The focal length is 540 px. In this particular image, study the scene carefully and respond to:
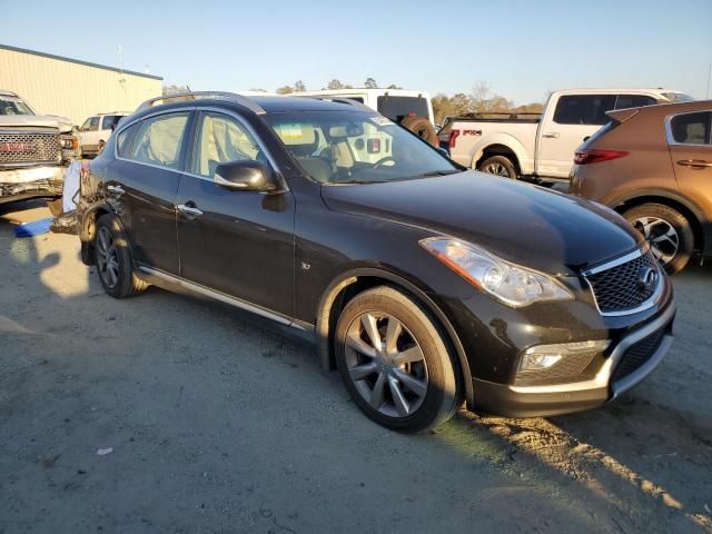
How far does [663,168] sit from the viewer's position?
536 centimetres

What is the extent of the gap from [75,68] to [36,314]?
31512 mm

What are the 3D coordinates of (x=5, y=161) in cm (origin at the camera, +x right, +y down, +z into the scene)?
(-519, -155, 795)

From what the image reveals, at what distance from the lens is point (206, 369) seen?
12.0 feet

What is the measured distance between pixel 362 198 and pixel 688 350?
2.64 meters

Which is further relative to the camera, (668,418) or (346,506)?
(668,418)

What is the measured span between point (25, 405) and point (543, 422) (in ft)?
9.95

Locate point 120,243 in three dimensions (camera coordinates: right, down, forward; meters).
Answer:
(-2.07, -0.21, 4.72)

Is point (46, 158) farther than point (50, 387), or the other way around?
point (46, 158)

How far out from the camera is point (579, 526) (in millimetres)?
2238

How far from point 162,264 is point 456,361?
2.68 m

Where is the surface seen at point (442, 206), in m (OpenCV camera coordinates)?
(0.47, -0.33, 2.95)

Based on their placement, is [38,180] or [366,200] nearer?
[366,200]

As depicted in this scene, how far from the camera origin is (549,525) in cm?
225

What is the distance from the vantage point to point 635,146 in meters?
5.54

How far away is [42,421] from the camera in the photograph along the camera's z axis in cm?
304

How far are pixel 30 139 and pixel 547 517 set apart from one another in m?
8.94

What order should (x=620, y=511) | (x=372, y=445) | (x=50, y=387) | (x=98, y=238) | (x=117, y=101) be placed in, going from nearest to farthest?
(x=620, y=511) → (x=372, y=445) → (x=50, y=387) → (x=98, y=238) → (x=117, y=101)

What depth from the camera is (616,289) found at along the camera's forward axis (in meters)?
2.65

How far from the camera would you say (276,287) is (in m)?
3.35

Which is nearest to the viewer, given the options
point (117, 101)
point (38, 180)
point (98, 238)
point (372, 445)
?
point (372, 445)

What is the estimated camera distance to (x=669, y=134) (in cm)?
542

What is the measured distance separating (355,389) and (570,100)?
8563 mm
